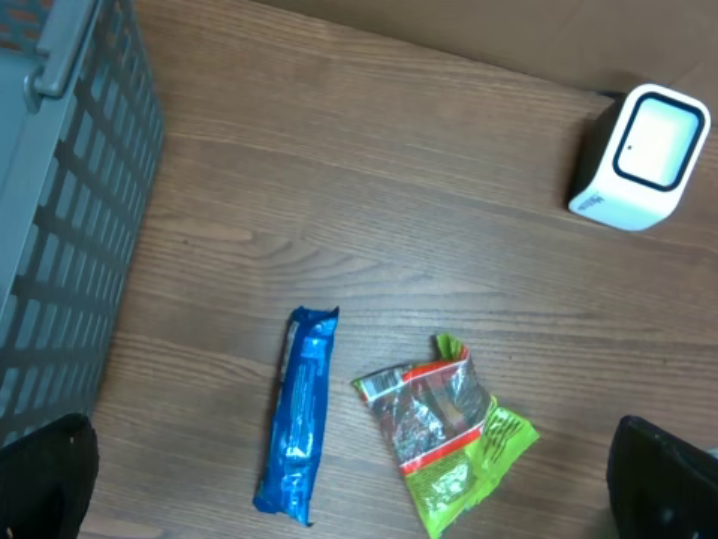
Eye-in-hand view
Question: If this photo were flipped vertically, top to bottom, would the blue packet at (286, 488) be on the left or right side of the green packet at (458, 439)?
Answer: left

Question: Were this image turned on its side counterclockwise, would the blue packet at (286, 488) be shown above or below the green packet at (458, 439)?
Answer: below

